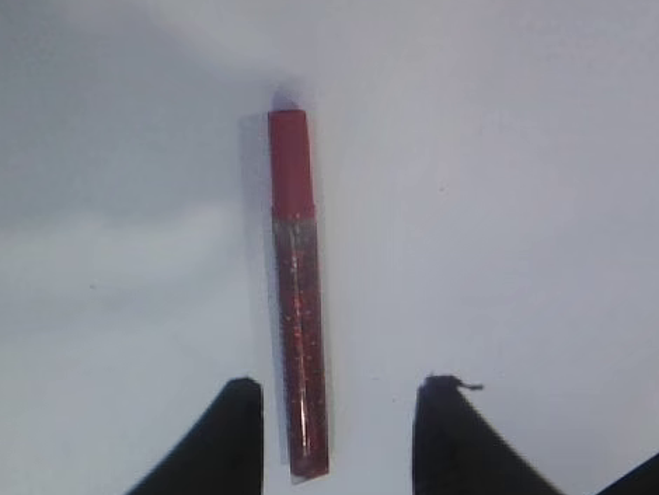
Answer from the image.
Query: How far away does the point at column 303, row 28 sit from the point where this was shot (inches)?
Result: 8.2 inches.
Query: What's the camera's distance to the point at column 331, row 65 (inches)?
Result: 8.4 inches.
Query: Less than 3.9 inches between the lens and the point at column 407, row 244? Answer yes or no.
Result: No.
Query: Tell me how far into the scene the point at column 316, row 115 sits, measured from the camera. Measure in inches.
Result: 8.6 inches.
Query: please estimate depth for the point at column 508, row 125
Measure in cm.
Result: 22.5 centimetres.
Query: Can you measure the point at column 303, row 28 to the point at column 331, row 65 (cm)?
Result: 1.4 centimetres.
